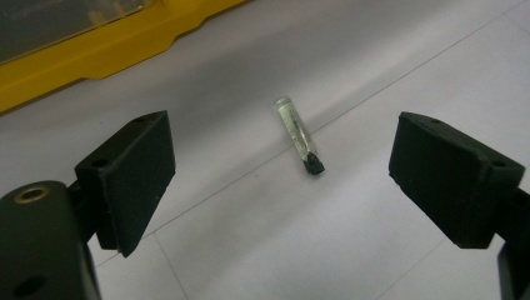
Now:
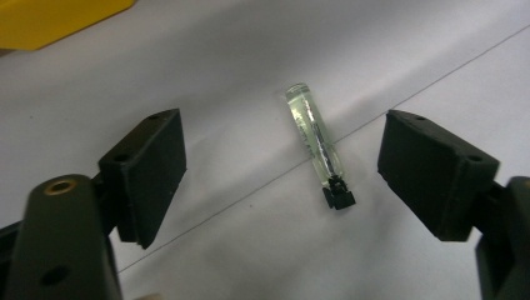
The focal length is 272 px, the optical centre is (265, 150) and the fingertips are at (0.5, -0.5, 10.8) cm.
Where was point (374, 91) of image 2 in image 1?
[340, 97]
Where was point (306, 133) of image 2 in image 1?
[290, 128]
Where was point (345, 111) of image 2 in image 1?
[319, 112]
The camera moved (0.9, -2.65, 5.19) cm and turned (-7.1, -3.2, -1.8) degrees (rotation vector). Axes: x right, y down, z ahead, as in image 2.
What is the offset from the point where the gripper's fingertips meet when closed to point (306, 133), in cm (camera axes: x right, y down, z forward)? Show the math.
In image 1: (290, 128)
Lens distortion: small
Corrected for the turn = (290, 128) rotated by (7.1, 3.2, 1.8) degrees = (307, 94)
Shift in y = 94 - 133 = -39 px
Pixels from centre = 94 - 150 = -56 px
Depth = (focal length × move down - pixels from centre × move ahead) / shift = (272 × (-2.65) - (-56) × 5.19) / (-39) = (-720.8 - (-290.64)) / (-39) = -430.16 / (-39) = 11.0 cm
Right of the camera = (x - centre x) × depth / focal length = (306 - 265) × 11.0 / 272 = 1.7 cm
Down from the camera = (y - centre y) × depth / focal length = (133 - 150) × 11.0 / 272 = -0.7 cm
From the fingertips = (right, down, depth) - fingertips = (1.7, -0.7, 11.0) - (0.5, -0.5, 10.8) = (1.2, -0.2, 0.2) cm
Would the fingertips close on that exact spot? yes
